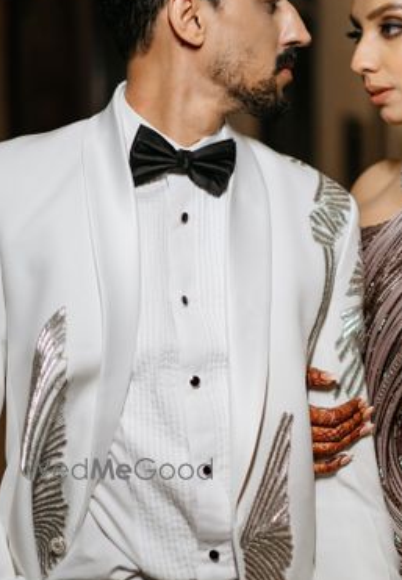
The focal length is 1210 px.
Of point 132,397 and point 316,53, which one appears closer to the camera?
point 132,397

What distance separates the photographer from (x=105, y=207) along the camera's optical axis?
67.0 inches

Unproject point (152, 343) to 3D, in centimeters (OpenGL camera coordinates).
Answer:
(-7, -7, -168)

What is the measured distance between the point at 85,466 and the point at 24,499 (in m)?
0.11

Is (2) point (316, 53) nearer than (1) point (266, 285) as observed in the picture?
No

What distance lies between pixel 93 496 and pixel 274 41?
72 centimetres

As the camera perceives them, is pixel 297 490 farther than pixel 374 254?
No

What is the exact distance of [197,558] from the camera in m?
1.68

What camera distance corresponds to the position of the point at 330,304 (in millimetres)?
1801

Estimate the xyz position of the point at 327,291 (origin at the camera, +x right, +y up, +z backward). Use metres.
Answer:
(0.19, 0.00, -1.79)

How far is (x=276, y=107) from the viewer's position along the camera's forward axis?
1.82m

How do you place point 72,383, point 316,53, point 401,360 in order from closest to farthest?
point 72,383 < point 401,360 < point 316,53

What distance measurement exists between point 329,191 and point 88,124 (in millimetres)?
383

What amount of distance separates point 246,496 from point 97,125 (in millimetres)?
582

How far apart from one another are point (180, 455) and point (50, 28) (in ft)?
11.8

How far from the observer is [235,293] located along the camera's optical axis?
5.60 ft

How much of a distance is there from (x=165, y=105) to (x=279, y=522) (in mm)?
636

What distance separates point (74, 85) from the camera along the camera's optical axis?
512 centimetres

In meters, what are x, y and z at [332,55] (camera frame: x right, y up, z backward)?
(1.00, 1.78, -9.15)

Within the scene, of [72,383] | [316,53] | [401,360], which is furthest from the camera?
[316,53]

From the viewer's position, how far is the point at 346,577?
1.78m

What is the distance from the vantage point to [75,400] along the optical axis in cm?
166

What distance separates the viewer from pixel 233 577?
170cm
